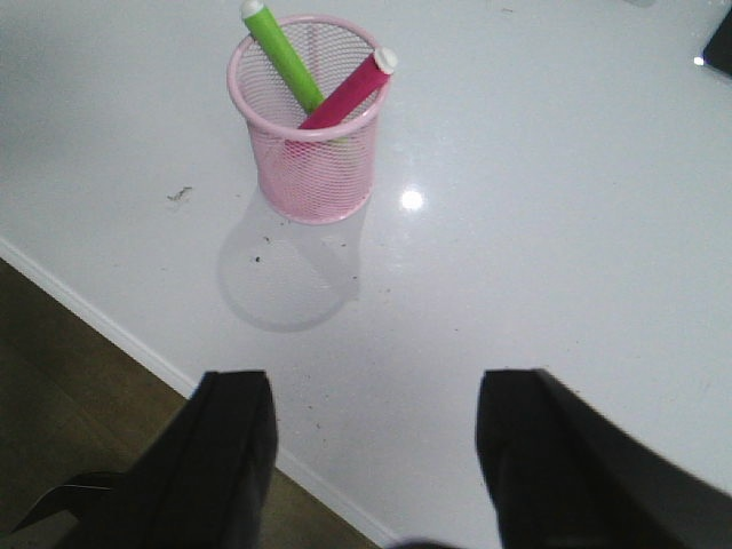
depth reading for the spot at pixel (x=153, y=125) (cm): 41.7
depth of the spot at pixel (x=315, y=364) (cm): 34.2
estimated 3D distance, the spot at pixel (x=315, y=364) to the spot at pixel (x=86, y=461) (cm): 83.1
